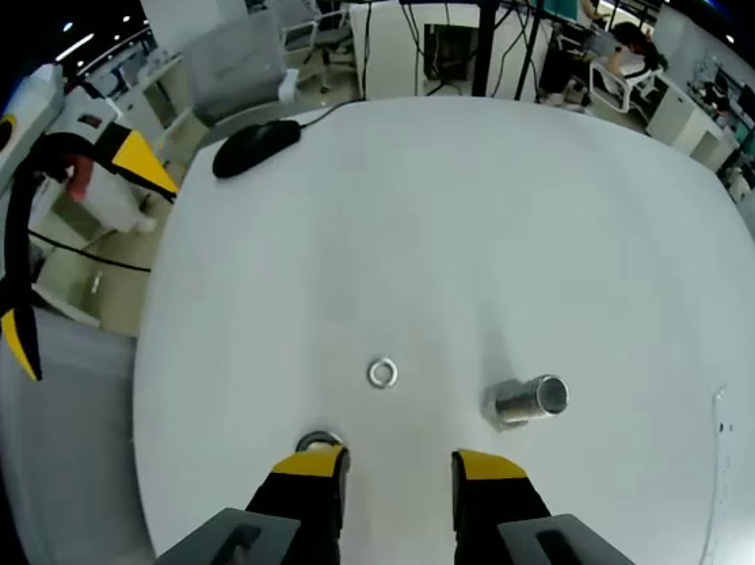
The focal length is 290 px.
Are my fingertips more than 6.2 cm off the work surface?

No.

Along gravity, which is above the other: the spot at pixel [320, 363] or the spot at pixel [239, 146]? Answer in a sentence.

Of the spot at pixel [320, 363] and the spot at pixel [239, 146], the spot at pixel [239, 146] is higher.

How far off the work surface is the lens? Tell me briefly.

The lens's height over the work surface is 17.7 cm.

